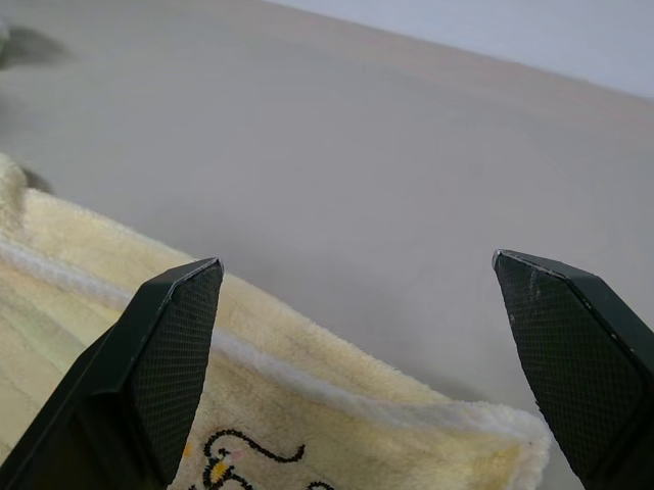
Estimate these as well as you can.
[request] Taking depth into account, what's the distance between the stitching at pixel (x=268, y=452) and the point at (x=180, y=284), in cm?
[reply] Straight line: 8.6cm.
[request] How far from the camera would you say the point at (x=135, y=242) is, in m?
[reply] 0.200m, roughly.
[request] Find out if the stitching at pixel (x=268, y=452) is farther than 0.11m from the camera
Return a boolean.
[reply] true
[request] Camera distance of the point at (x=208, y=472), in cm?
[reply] 13.1cm from the camera.
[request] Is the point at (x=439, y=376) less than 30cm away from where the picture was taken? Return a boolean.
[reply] true
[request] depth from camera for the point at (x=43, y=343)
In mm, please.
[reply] 160mm, roughly.
